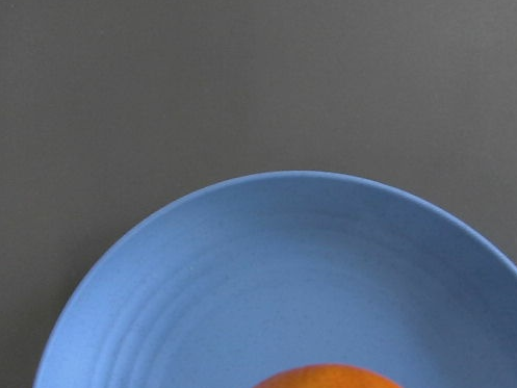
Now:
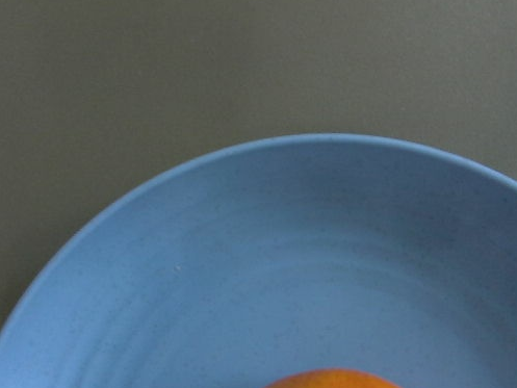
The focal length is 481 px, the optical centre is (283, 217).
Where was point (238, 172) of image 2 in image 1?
[234, 197]
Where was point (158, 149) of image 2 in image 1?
[178, 175]
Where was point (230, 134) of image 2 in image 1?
[233, 164]
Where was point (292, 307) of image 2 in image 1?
[278, 300]
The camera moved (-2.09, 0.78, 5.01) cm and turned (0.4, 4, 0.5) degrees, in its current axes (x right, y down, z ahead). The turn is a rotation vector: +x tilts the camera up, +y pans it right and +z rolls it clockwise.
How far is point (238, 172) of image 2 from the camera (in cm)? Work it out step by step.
Same point in image 1: (234, 197)
Lens distortion: small
With the camera's turn undone = (234, 197) rotated by (-0.4, -4, -0.5) degrees = (200, 201)
Parallax in x = 200 - 238 = -38 px
Pixels from centre = 200 - 283 = -83 px
Depth = (focal length * move right - pixels from centre * move ahead) / parallax = (481 * (-2.09) - (-83) * 5.01) / (-38) = (-1005.29 - (-415.83)) / (-38) = -589.46 / (-38) = 15.5 cm
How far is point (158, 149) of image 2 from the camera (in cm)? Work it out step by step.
Same point in image 1: (178, 175)
Lens distortion: small
With the camera's turn undone = (178, 175) rotated by (-0.4, -4, -0.5) degrees = (142, 179)
Parallax in y = 179 - 149 = 30 px
Pixels from centre = 179 - 217 = -38 px
Depth = (focal length * move down - pixels from centre * move ahead) / parallax = (481 * 0.78 - (-38) * 5.01) / 30 = (375.18 - (-190.38)) / 30 = 565.56 / 30 = 18.9 cm
